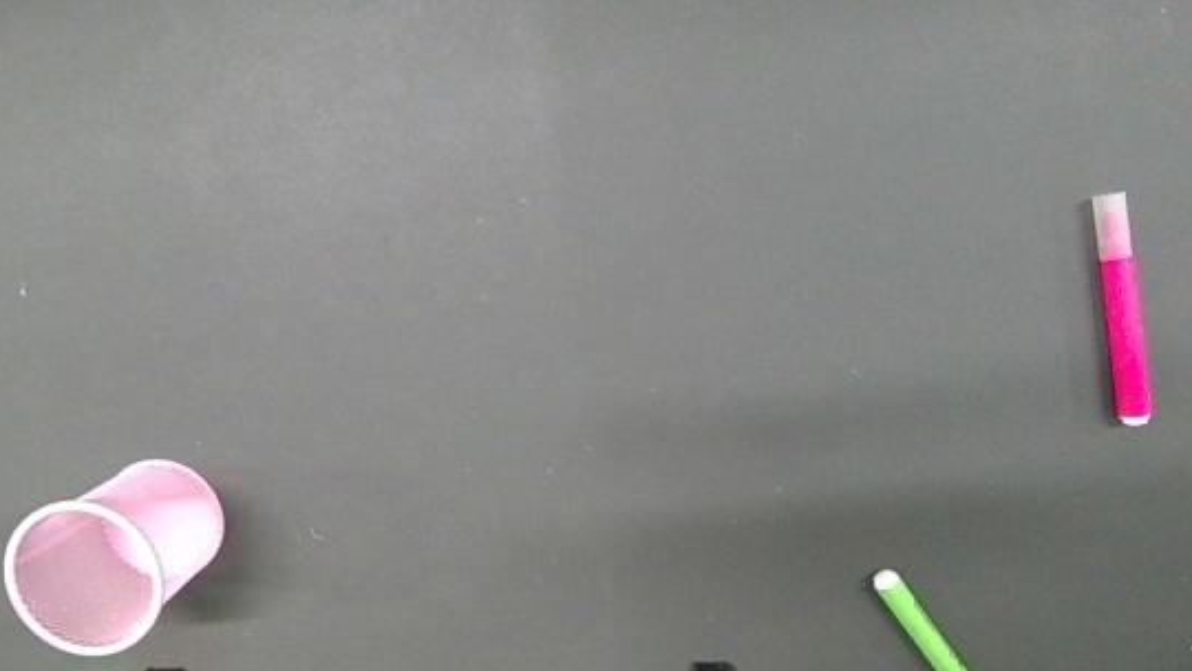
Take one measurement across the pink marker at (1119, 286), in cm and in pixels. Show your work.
Physical span ≈ 13.0 cm
Opposite edges: (1110, 195), (1135, 424)
Span in pixels = √((1135 − 1110)² + (424 − 195)²) = 230 px
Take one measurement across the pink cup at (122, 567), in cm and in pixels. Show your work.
Physical span ≈ 8.1 cm
Opposite edges: (87, 493), (150, 627)
Span in pixels = √((150 − 87)² + (627 − 493)²) = 148 px
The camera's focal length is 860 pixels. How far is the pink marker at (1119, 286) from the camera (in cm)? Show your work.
Distance from the camera = focal length × physical span / span in pixels = 860 × 13.0 / 230 = 48.6 cm
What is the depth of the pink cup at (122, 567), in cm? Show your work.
Distance from the camera = focal length × physical span / span in pixels = 860 × 8.1 / 148 = 47.1 cm
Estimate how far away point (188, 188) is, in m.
0.514
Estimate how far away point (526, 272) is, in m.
0.506
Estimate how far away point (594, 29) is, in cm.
47.5
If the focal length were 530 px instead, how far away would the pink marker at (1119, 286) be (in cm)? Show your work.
Distance from the camera = focal length × physical span / span in pixels = 530 × 13.0 / 230 = 30.0 cm
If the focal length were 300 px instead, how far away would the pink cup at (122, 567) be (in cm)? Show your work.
Distance from the camera = focal length × physical span / span in pixels = 300 × 8.1 / 148 = 16.4 cm
